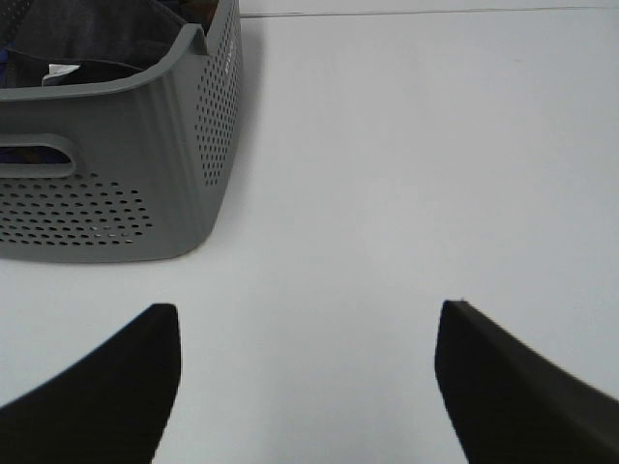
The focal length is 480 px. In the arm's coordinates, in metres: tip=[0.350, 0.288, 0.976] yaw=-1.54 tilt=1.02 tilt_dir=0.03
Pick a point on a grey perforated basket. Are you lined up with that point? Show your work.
Grey perforated basket: pixel (125, 184)
Spot straight below the gripper: below the image
Gap right in the image ≈ -0.127 m
Gap up in the image ≈ 0.175 m
Image right, in the arm's axes = (cos(yaw), sin(yaw)) = (cos(-1.54), sin(-1.54)) = (0.031, -1.000)
Image up, in the arm's axes = (-sin(yaw), cos(yaw)) = (1.000, 0.031)
Move = gap right × image right + gap up × image up = -0.127 × (0.031, -1.000) + 0.175 × (1.000, 0.031) = (0.171, 0.132) m
Target = tip + move = (0.350, 0.288) + (0.171, 0.132) = (0.521, 0.420) m
Length of the move = √(0.171² + 0.132²) = 0.216 m
Lined up (within 0.02 m)? 0.216 ≥ 0.02, so no
